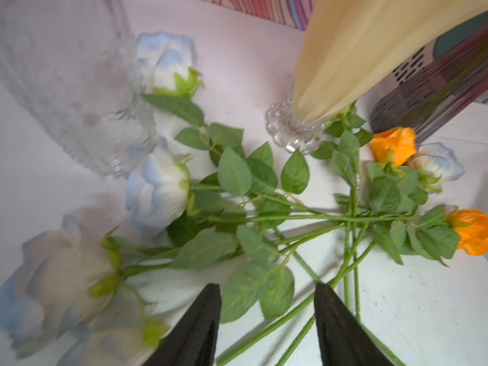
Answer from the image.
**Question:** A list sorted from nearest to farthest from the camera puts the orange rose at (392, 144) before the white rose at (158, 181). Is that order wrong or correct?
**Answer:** wrong

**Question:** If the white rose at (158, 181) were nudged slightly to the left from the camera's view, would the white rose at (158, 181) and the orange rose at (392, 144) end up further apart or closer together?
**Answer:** further apart

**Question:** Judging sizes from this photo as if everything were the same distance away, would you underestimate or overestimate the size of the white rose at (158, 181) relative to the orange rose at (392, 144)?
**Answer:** overestimate

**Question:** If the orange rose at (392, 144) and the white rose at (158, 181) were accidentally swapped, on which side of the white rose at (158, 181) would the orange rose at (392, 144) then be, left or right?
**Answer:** left

